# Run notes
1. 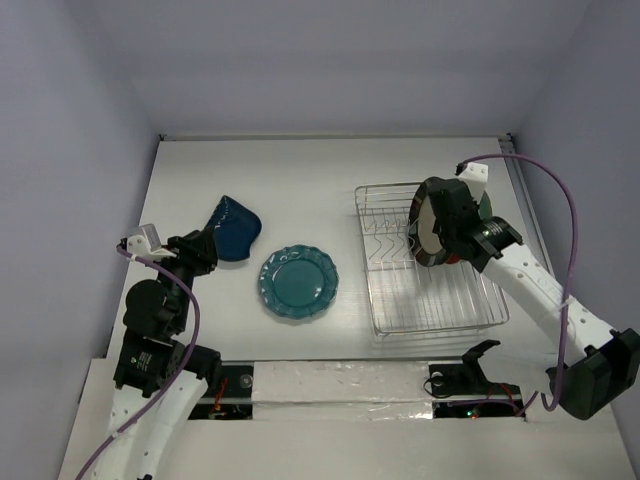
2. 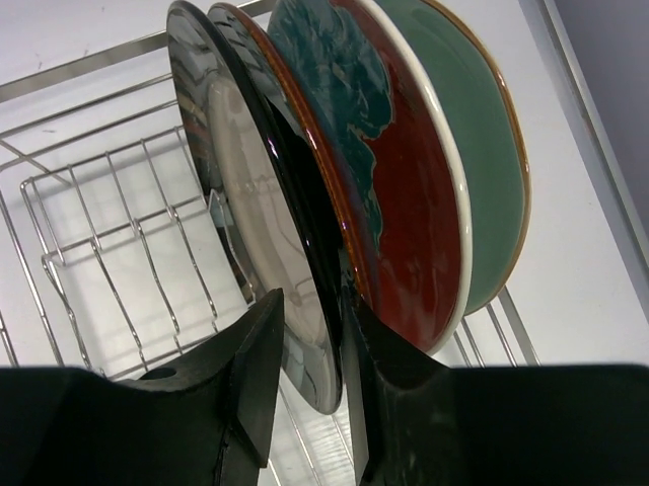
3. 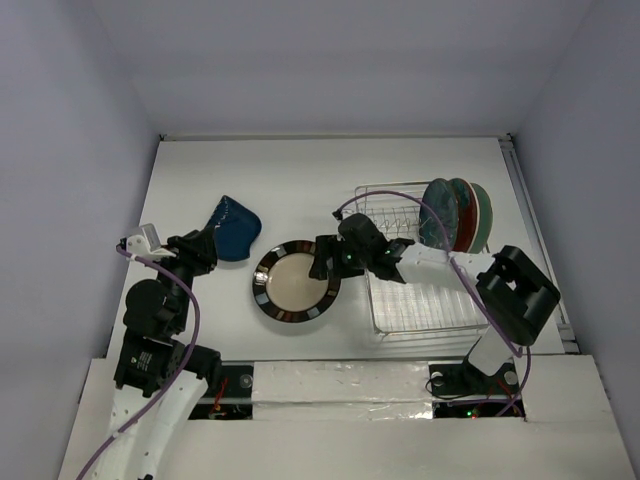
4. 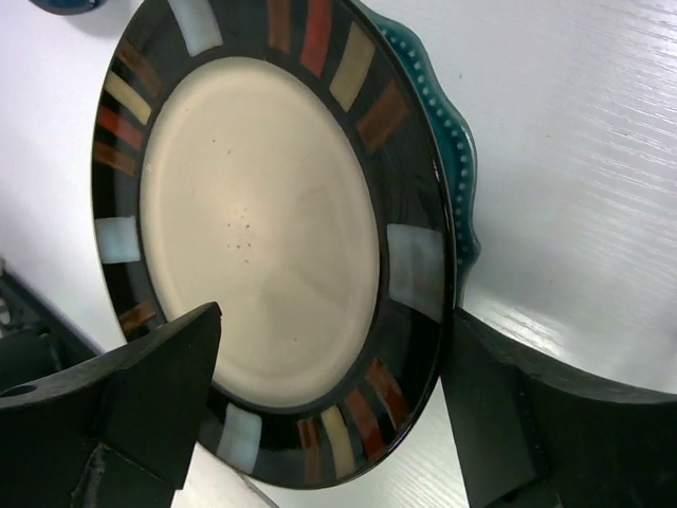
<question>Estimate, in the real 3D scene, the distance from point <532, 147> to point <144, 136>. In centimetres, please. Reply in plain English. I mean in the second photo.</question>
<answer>My estimate is 35.6cm.</answer>
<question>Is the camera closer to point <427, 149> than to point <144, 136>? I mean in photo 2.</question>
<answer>Yes.</answer>
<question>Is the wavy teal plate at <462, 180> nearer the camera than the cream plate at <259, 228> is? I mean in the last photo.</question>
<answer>Yes.</answer>
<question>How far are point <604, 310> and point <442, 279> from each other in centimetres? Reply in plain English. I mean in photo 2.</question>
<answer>Approximately 28.7cm.</answer>
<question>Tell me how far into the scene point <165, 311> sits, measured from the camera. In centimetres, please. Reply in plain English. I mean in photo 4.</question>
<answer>Maybe 22.5cm.</answer>
